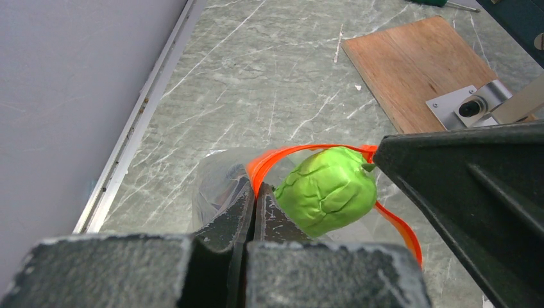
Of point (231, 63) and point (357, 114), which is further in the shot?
point (231, 63)

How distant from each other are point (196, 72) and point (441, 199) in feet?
1.51

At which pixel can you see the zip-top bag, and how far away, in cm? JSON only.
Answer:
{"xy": [218, 183], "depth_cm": 39.6}

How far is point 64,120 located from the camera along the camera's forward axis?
1.164 ft

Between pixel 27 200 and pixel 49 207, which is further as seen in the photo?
pixel 49 207

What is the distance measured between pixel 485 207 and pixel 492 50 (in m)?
0.60

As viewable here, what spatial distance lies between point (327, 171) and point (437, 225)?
5.9cm

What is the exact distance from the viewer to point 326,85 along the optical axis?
0.48m

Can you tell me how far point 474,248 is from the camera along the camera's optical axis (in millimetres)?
89

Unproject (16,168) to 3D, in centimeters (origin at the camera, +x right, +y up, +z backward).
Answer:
(-28.4, -1.4, -30.5)

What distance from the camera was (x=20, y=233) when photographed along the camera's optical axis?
1.068 feet

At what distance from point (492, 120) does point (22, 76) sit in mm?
633

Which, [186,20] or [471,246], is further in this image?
[186,20]

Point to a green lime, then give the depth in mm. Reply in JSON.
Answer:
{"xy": [327, 189], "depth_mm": 143}

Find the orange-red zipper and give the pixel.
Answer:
[289,153]

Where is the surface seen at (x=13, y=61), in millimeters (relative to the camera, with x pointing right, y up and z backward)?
(-266, 97, -283)

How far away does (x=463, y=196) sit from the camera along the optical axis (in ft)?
0.30

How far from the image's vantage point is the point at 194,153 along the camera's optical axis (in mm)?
418

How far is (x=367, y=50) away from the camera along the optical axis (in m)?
0.50

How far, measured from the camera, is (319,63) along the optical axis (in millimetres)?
499
